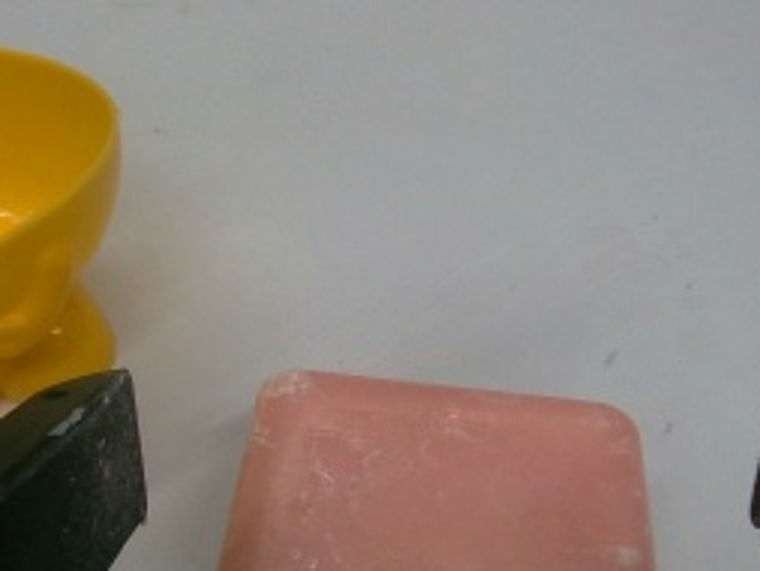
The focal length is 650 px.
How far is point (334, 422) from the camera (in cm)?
12.2
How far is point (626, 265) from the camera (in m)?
0.184
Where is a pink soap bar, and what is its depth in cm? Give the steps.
Position in the image: (437, 548)
Edge pixels: (232, 509), (653, 556)
Span in pixels = sqrt((653 - 232)^2 + (556 - 509)^2) = 424 px
Actual span: about 7.4 cm
Distance from the camera = focal length * actual span / span in pixels = 650 * 7.4 / 424 = 11.3 cm
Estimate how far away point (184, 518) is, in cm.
14.1
